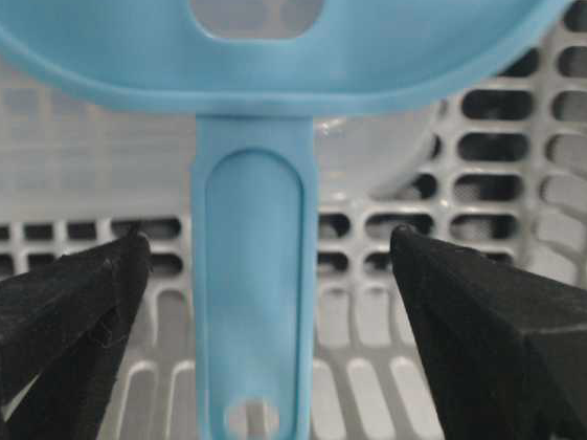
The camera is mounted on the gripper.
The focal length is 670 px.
Depth of the surface at [258, 380] minus depth of the surface at [99, 91]? Answer in a sentence.
That's about 1.1 inches.
Depth of the surface at [474, 225] minus depth of the surface at [47, 273]? Answer in a sentence.
That's about 4.5 inches.
Estimate the distance that separates the surface at [99, 91] and the surface at [47, 273]. Tell me briefly.
1.4 inches or so.
What's the depth of the surface at [299, 87] in this frame? Tell me briefly.
Maybe 5.0 inches.
I need to know: is the surface at [306, 190] over 10 inches from the camera? Yes or no?
No.
